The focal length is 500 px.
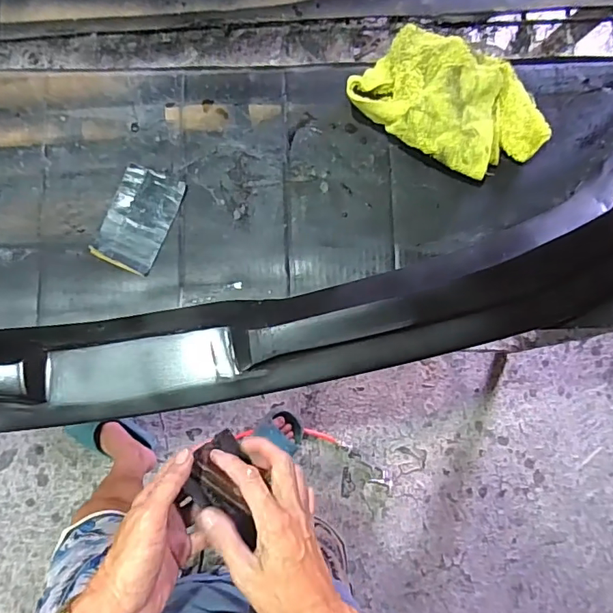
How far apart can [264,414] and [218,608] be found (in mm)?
851

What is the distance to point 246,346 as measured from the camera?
498 mm

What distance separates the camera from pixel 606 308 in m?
0.564

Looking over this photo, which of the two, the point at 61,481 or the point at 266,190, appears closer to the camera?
the point at 266,190

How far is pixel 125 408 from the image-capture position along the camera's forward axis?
499 millimetres

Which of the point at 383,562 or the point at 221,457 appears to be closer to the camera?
the point at 221,457

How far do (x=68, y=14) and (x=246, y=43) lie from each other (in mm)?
212

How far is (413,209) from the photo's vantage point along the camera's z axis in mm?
568

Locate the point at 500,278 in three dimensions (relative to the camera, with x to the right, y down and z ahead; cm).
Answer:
(19.5, -2.8, 49.9)

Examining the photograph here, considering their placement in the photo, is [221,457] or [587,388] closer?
[221,457]

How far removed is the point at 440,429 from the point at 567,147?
3.027ft

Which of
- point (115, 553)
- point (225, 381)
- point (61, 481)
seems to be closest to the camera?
point (115, 553)

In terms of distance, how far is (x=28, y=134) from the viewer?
57.1 centimetres

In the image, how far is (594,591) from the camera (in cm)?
133.9

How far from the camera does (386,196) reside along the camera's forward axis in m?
0.570

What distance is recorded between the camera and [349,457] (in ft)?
4.284

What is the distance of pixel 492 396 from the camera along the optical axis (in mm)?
1366

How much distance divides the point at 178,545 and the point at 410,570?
1.074 meters

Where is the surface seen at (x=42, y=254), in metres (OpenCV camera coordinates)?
(-0.295, -0.058, 0.554)

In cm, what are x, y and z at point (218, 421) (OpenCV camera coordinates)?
(-22.7, 29.7, 128.0)

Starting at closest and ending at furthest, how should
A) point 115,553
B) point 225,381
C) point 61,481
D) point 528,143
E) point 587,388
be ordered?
point 115,553
point 225,381
point 528,143
point 61,481
point 587,388

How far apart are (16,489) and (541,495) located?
54.13 inches

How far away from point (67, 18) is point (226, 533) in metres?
0.601
